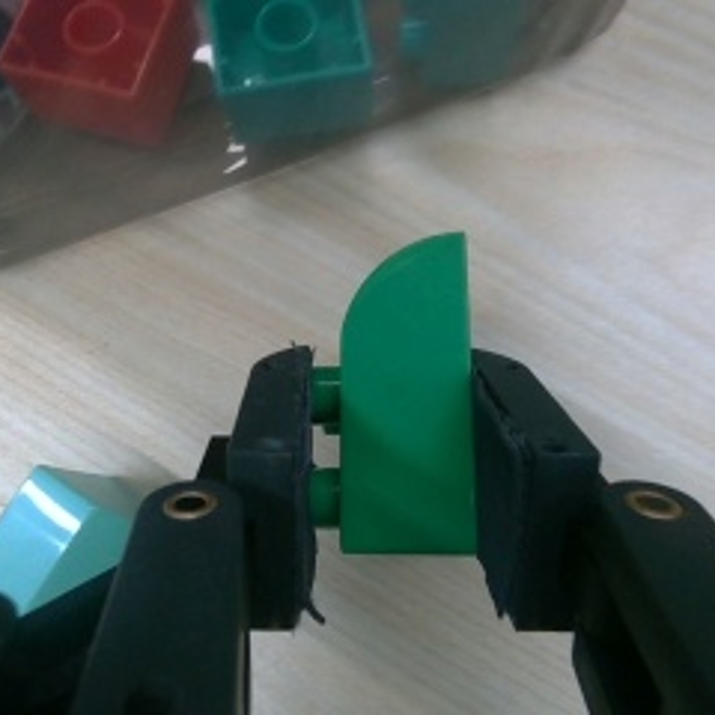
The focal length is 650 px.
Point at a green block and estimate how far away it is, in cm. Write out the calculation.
Position in the image: (406, 457)
Opposite edges: (408, 248), (408, 552)
Apparent span = 552 - 248 = 304 px
Physical span ≈ 4.3 cm
Distance from the camera = focal length × physical span / apparent span = 650 × 4.3 / 304 = 9.2 cm
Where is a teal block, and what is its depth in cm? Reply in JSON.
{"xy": [55, 540], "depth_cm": 10.5}
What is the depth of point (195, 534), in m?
0.066
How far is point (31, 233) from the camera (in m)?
0.152
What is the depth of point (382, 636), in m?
0.128
